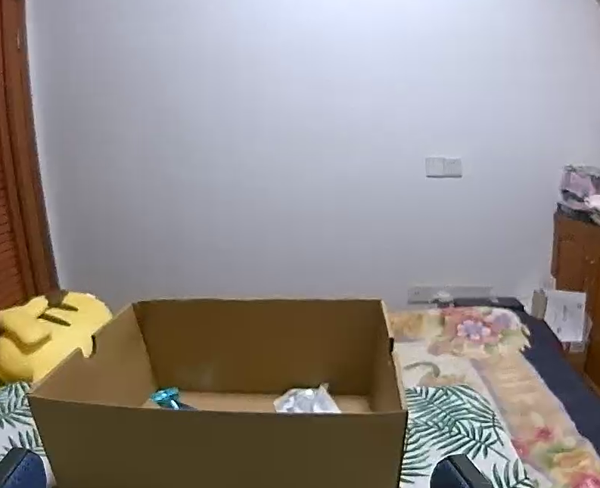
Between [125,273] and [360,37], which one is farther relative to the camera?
[125,273]

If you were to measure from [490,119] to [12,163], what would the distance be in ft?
6.365

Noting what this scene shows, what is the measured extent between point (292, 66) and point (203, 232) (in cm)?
88.7

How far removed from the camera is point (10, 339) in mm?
960

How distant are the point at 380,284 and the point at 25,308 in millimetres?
1598

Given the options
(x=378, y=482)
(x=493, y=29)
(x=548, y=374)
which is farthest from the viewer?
(x=493, y=29)

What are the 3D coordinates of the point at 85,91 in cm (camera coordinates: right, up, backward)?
(-101.7, 79.2, -204.7)

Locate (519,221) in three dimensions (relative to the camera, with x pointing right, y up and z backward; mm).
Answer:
(1073, 143, -2106)

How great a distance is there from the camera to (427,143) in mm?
2057

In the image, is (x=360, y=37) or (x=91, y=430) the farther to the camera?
(x=360, y=37)

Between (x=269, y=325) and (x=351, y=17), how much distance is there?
1827mm

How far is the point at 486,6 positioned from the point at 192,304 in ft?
6.866

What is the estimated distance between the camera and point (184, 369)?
1.826 ft

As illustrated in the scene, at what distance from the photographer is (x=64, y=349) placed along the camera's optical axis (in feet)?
3.396

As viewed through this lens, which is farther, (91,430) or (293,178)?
(293,178)

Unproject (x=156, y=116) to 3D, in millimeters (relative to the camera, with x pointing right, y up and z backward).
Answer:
(-651, 615, -2074)

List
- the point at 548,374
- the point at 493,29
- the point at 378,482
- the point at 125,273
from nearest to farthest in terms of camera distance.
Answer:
the point at 378,482, the point at 548,374, the point at 493,29, the point at 125,273

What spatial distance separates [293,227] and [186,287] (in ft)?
2.008

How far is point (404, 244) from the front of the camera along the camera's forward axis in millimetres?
2167

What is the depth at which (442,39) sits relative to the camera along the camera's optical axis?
6.378 feet

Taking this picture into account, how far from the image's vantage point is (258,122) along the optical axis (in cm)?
206.8

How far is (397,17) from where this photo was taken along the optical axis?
1.934 meters

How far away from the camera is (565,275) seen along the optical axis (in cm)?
197.8
